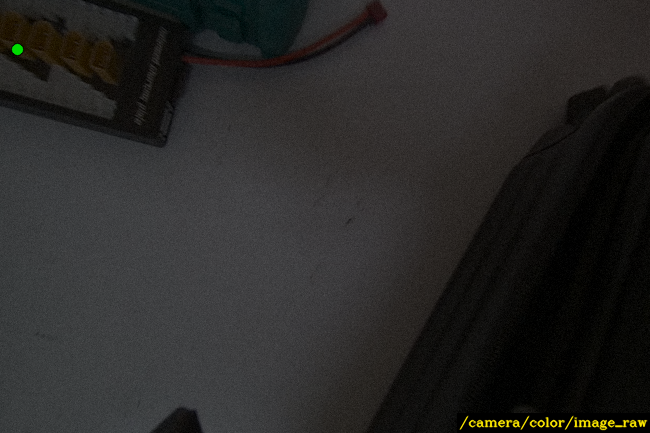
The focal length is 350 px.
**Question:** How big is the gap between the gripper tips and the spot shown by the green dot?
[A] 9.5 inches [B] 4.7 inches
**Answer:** A

